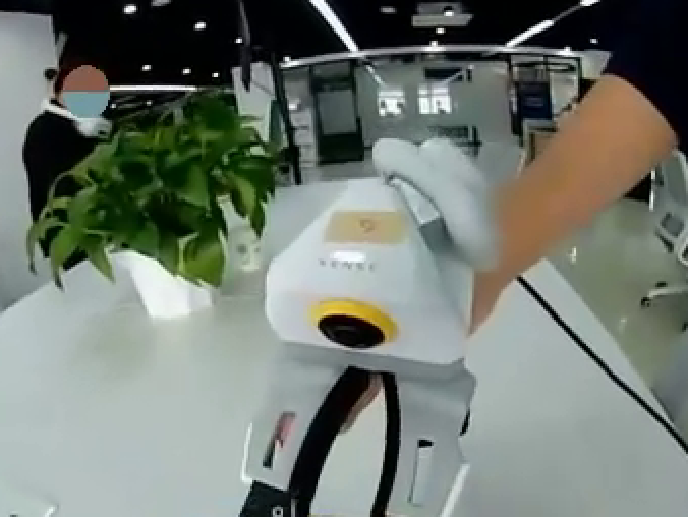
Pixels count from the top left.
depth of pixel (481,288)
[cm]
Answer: 22 cm.
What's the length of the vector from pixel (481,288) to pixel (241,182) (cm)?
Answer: 44 cm.
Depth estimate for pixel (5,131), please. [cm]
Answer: 223 cm.
